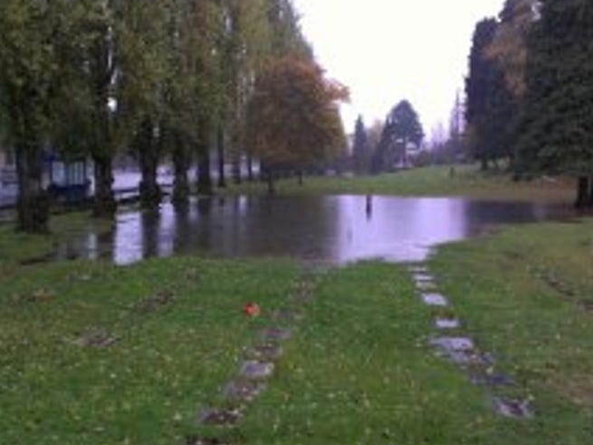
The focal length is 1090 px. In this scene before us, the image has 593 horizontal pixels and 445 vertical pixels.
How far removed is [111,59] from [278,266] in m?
17.6

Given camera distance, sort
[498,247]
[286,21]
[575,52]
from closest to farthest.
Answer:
[498,247]
[575,52]
[286,21]

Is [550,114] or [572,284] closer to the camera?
[572,284]

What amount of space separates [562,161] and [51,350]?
39.3m

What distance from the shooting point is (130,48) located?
123ft

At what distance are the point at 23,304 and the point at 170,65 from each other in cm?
2776

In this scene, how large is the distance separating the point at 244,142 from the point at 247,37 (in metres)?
11.5

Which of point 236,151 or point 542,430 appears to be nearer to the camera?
point 542,430

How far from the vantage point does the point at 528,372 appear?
512 inches

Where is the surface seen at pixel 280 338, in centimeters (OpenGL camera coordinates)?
(-23, -162, -1530)

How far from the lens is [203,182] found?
2637 inches

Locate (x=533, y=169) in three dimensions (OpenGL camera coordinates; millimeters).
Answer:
(11058, 2482, -51341)

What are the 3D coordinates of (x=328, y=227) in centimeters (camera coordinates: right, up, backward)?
(119, -17, -4027)

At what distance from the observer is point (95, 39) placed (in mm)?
36260

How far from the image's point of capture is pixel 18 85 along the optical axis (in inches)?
1099

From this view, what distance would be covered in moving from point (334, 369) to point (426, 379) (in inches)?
42.1

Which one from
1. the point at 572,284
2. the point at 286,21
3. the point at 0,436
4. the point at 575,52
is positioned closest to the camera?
the point at 0,436

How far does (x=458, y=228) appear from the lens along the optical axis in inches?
1563

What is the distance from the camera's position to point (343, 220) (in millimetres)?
44174

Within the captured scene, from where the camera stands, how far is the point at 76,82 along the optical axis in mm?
37045

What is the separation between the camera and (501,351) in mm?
14454

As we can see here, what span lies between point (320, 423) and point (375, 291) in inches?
427

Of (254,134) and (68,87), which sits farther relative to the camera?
(254,134)
